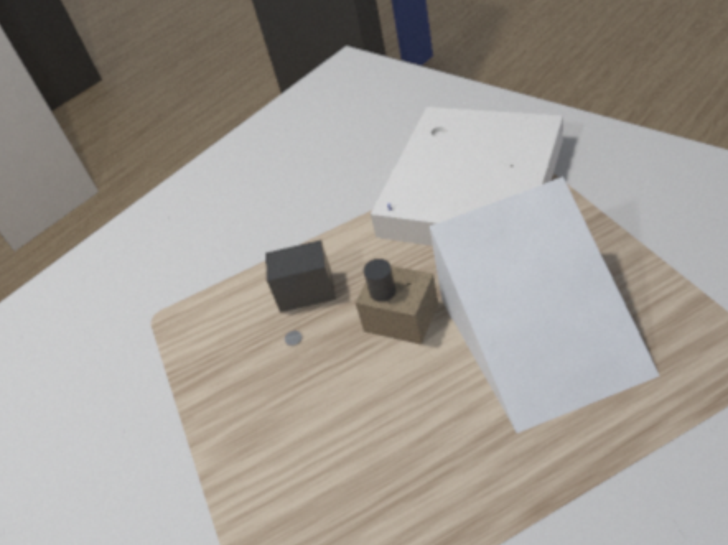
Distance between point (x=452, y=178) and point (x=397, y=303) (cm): 19
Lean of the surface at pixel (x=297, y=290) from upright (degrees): 0
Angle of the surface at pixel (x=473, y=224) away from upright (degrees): 57
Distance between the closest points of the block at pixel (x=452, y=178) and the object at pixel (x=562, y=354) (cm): 1
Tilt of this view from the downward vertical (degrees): 44
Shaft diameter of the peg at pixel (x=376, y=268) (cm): 3
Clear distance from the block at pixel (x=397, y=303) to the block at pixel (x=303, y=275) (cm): 4
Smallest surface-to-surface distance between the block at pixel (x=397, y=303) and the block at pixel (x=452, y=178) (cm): 7
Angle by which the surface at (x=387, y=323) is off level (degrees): 90
